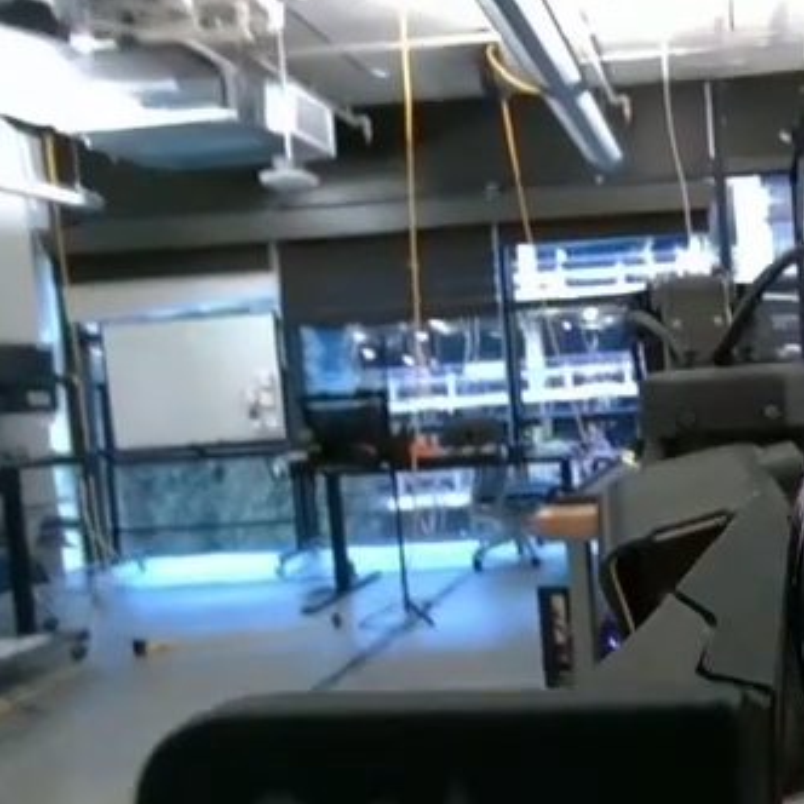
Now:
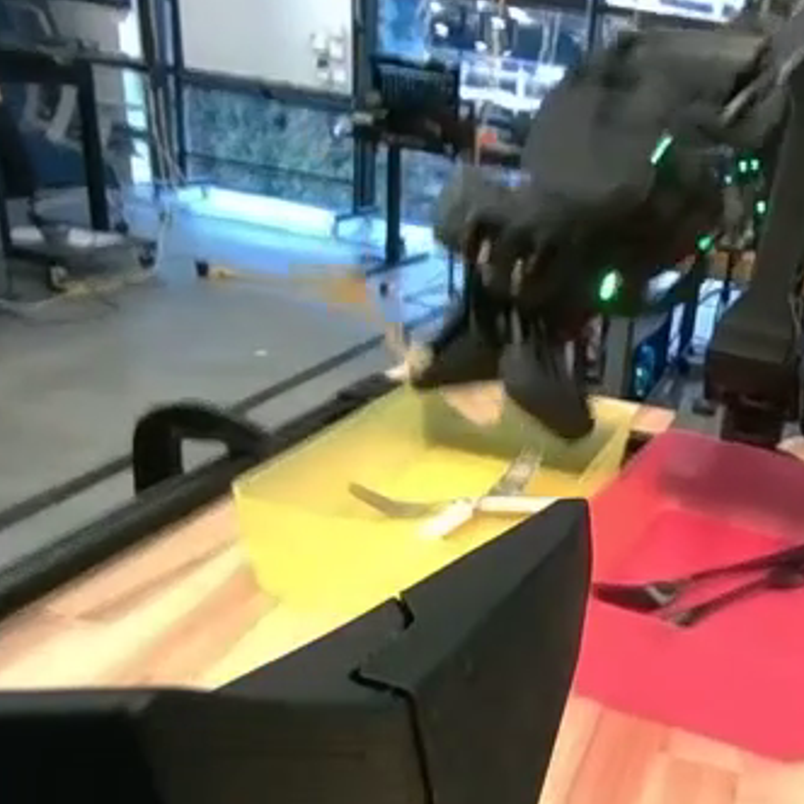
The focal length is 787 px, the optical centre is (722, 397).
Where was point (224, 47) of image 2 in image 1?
[155, 421]
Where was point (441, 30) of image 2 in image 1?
[368, 354]
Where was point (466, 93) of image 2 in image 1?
[397, 408]
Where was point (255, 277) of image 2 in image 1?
[198, 641]
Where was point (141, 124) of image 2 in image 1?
[72, 514]
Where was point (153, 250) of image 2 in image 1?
[85, 640]
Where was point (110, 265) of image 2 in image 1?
[36, 668]
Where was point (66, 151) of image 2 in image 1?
out of view
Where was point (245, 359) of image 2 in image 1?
hidden
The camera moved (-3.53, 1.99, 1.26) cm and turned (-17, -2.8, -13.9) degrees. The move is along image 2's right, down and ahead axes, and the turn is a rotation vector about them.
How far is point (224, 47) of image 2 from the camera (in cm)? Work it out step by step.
Match in image 1: (155, 421)
Lens distortion: small
Without the rotation = (155, 421) rotated by (17, 2.8, 13.9) degrees = (219, 49)
Parallax in x = 219 - 224 = -5 px, too small to triangulate
Depth by eye ≈ 431.7 cm
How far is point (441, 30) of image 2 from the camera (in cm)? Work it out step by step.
Match in image 1: (368, 354)
Lens distortion: small
Without the rotation = (368, 354) rotated by (17, 2.8, 13.9) degrees = (438, 27)
Parallax in x = 438 - 441 = -3 px, too small to triangulate
Depth by eye ≈ 424.1 cm
